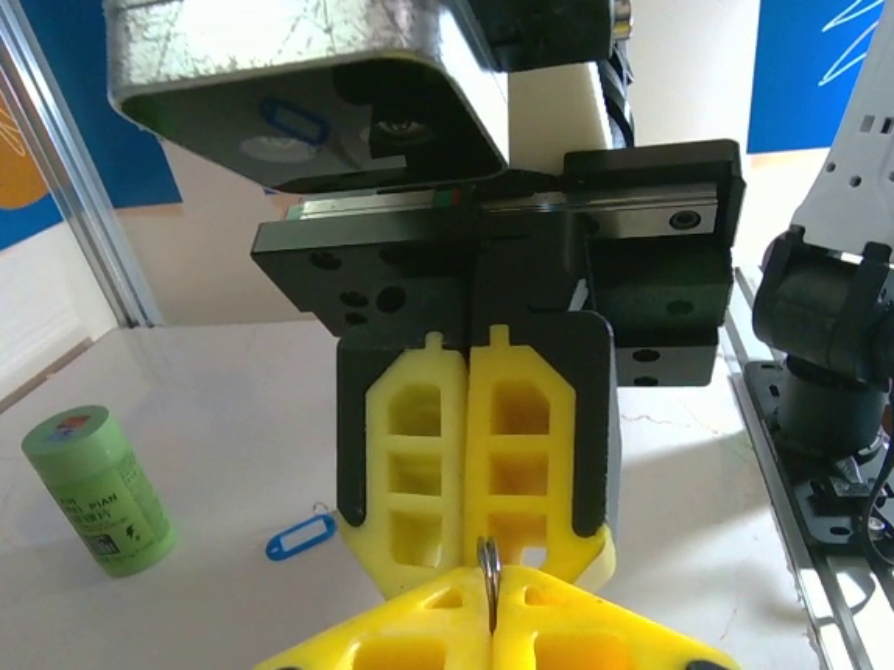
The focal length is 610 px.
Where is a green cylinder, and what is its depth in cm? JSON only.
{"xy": [81, 455], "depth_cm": 35.8}
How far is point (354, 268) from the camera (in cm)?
13.2
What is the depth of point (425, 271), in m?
0.130
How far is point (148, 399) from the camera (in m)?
0.604
